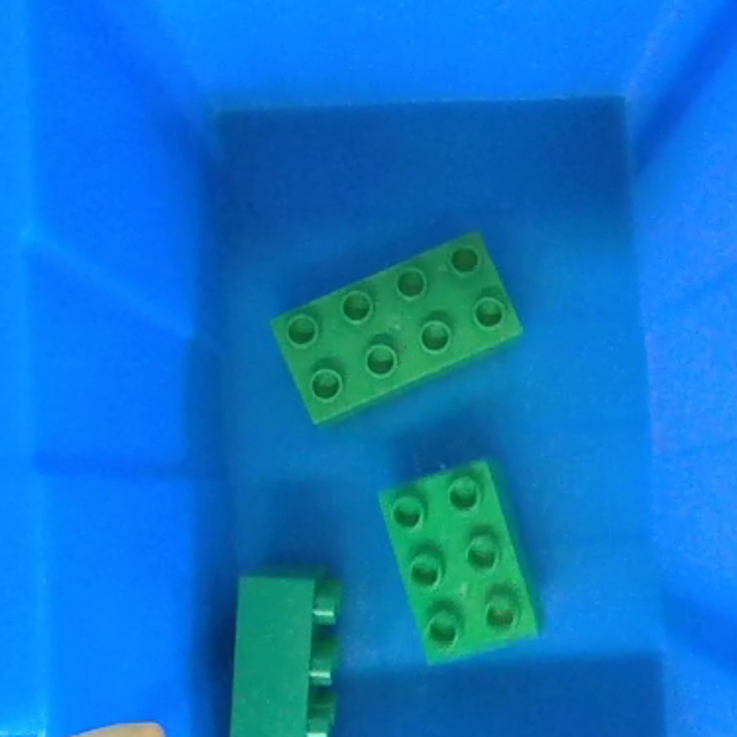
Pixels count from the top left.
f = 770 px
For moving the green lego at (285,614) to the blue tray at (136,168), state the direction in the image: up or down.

up

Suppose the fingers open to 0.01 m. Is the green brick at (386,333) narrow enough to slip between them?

no

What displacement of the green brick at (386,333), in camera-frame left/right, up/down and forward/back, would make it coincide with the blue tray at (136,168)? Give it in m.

0.051 m to the left, then 0.030 m up, then 0.043 m back

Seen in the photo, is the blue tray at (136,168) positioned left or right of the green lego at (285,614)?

left

